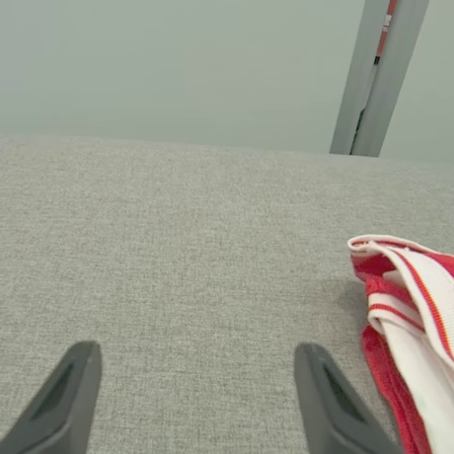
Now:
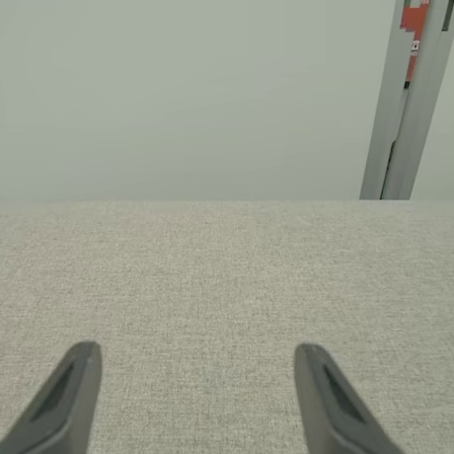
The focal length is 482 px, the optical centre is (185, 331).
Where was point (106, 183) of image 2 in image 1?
[73, 129]
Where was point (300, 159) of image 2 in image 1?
[270, 120]
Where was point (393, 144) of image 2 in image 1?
[361, 113]
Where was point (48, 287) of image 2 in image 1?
[3, 210]
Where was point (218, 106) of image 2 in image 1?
[192, 58]
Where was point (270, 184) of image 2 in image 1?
[239, 143]
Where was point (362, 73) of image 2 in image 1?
[336, 37]
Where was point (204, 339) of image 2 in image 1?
[154, 264]
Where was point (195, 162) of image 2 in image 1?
[166, 114]
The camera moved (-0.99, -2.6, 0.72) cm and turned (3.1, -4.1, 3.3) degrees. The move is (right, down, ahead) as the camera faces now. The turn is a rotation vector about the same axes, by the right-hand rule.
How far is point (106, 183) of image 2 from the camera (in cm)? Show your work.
In image 1: (73, 129)
Lens distortion: small
Corrected for the turn = (73, 129) rotated by (-3.1, 4.1, -3.3) degrees = (100, 167)
Disparity in y = 167 − 183 = -16 px
Pixels from centre = 167 − 331 = -164 px
Depth = (focal length × move down − pixels from centre × move ahead) ÷ disparity = (482 × (-2.6) − (-164) × 0.72) ÷ (-16) = (-1253.2 − (-118.08)) ÷ (-16) = -1135.12 ÷ (-16) = 70.9 cm
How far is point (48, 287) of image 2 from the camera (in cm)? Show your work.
In image 1: (3, 210)
Lens distortion: small
Corrected for the turn = (3, 210) rotated by (-3.1, 4.1, -3.3) degrees = (38, 249)
Disparity in y = 249 − 287 = -38 px
Pixels from centre = 249 − 331 = -82 px
Depth = (focal length × move down − pixels from centre × move ahead) ÷ disparity = (482 × (-2.6) − (-82) × 0.72) ÷ (-38) = (-1253.2 − (-59.04)) ÷ (-38) = -1194.16 ÷ (-38) = 31.4 cm
